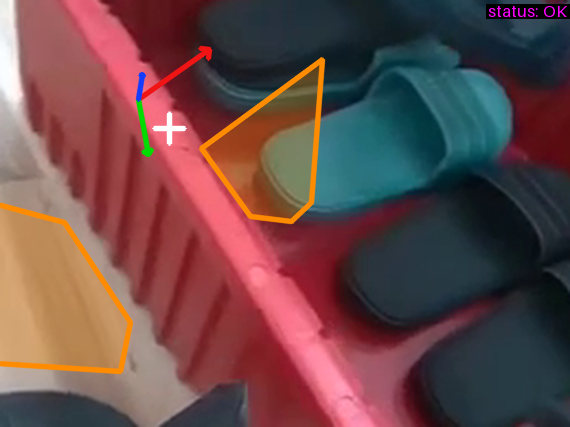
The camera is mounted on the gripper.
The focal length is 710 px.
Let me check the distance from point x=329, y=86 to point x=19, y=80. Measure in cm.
approximately 24.7 centimetres
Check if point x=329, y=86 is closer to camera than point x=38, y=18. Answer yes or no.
no
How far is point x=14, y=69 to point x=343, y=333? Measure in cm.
approximately 32.7 centimetres
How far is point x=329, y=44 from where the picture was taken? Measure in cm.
approximately 57.8 centimetres
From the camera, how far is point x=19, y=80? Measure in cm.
approximately 57.0 centimetres
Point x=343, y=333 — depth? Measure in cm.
approximately 51.7 centimetres
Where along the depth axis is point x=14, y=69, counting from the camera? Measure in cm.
approximately 57.5 centimetres
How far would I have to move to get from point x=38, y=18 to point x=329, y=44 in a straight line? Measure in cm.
approximately 22.9 centimetres
